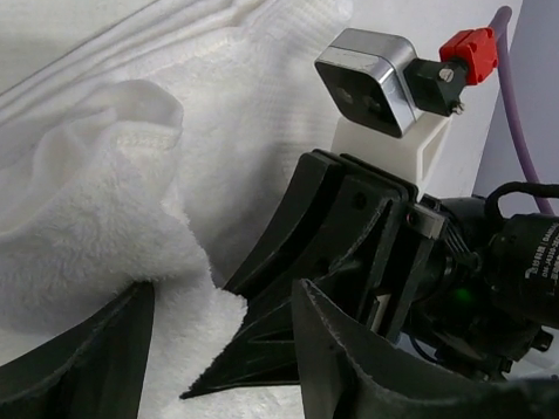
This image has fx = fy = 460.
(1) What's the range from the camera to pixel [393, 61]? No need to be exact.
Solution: Somewhere near 19 cm.
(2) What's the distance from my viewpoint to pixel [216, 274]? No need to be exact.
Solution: I'd estimate 29 cm.
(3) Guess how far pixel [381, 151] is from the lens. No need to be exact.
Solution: Roughly 22 cm.
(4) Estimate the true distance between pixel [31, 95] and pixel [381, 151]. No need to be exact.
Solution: That's roughly 15 cm.
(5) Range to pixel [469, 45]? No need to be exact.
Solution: Its depth is about 19 cm.
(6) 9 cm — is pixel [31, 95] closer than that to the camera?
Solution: No.
